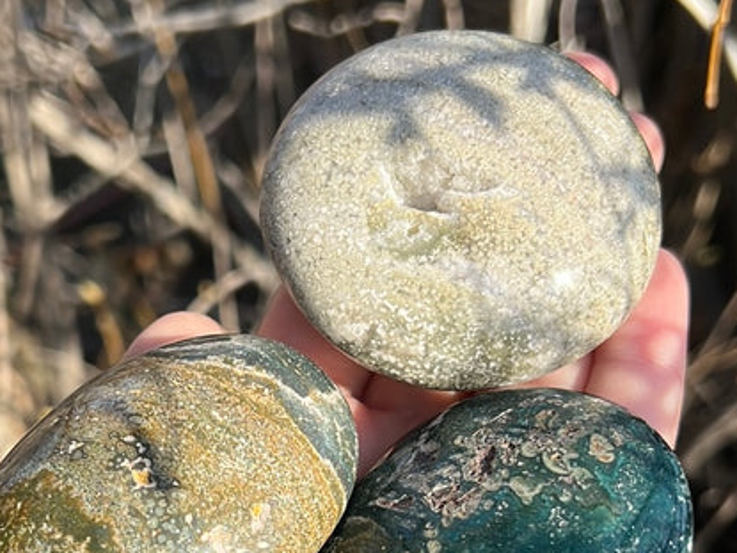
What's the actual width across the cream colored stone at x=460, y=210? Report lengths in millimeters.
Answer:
57
